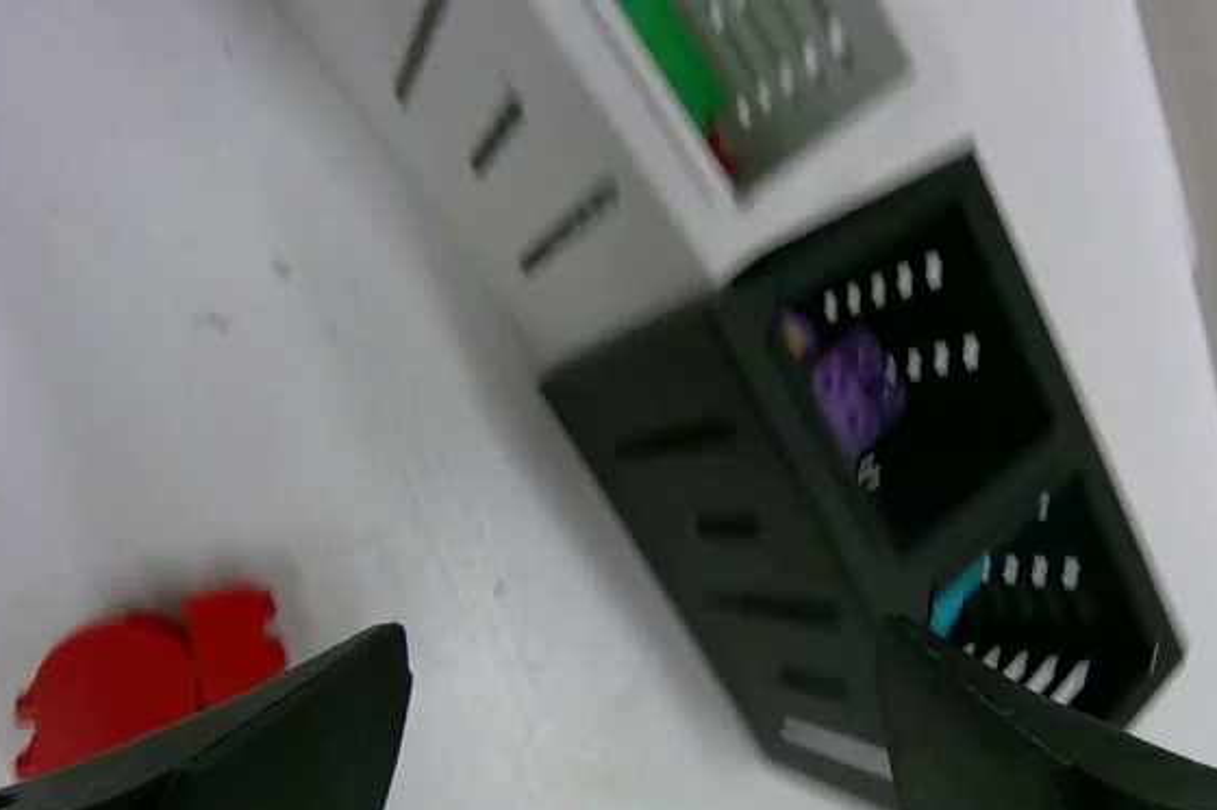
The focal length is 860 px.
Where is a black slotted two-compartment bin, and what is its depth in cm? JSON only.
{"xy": [824, 465], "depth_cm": 22.2}
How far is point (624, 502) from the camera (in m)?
0.319
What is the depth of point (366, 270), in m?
0.293
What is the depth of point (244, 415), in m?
0.276
